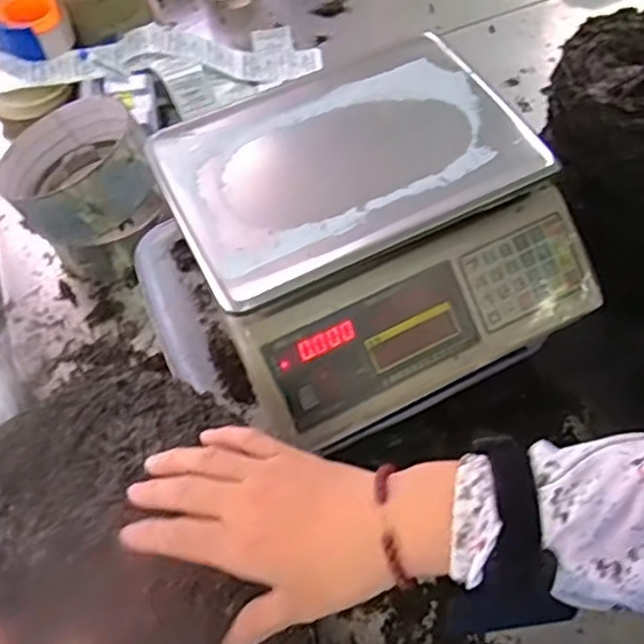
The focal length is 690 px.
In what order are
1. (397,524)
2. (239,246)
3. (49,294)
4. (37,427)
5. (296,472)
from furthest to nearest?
(49,294) > (239,246) > (37,427) > (296,472) > (397,524)

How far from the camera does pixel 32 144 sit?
970 millimetres

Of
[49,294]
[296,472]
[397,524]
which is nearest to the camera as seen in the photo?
[397,524]

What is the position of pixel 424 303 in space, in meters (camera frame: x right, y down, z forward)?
(0.092, -0.016, 0.615)

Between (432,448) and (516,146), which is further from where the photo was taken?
(432,448)

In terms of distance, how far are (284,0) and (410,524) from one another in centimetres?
173.6

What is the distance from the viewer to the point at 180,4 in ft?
4.217

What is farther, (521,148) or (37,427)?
(521,148)

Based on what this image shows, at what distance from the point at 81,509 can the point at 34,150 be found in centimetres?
70.0

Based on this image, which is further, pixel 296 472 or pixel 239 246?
pixel 239 246

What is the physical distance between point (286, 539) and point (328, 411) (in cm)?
25.0

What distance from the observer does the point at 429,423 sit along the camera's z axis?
74.9 cm

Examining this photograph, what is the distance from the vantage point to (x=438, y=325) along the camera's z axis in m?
0.619

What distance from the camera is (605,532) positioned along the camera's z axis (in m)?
0.305

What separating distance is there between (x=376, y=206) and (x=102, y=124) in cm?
56.1

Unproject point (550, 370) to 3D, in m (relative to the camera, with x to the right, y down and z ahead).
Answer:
(0.282, 0.059, 0.846)

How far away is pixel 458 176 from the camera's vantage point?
602 millimetres

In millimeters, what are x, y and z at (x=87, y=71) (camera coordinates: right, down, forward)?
(-363, -388, 1068)

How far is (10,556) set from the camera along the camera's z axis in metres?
0.397

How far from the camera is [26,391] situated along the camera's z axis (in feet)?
2.877

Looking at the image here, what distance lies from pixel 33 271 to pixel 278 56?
0.553m

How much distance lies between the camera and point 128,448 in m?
0.442

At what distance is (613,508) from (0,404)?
59.3 centimetres
